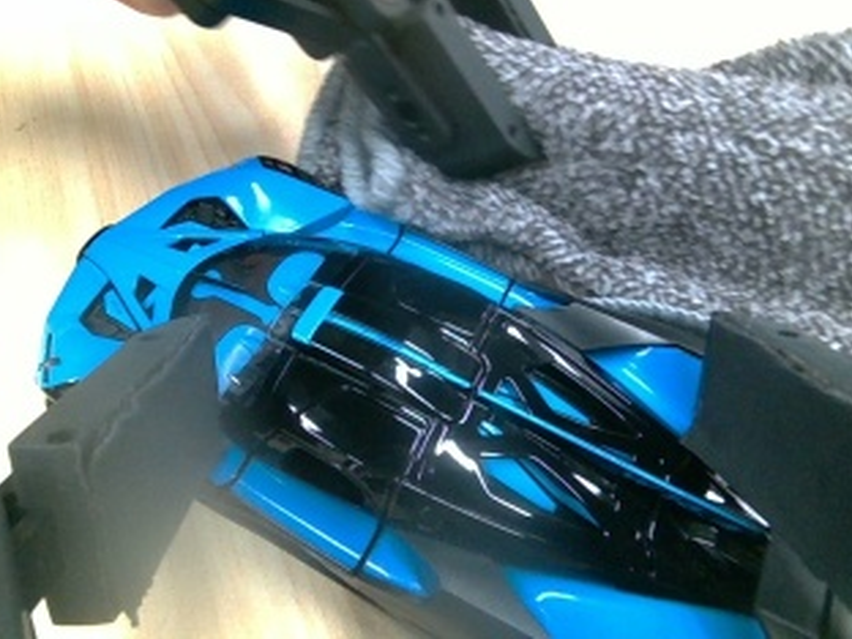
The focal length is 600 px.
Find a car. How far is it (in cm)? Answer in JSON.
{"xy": [454, 421], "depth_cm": 8.9}
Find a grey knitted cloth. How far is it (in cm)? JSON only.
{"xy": [755, 184], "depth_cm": 10.6}
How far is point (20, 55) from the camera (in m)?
0.188
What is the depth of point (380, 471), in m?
0.088
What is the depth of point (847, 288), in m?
0.104
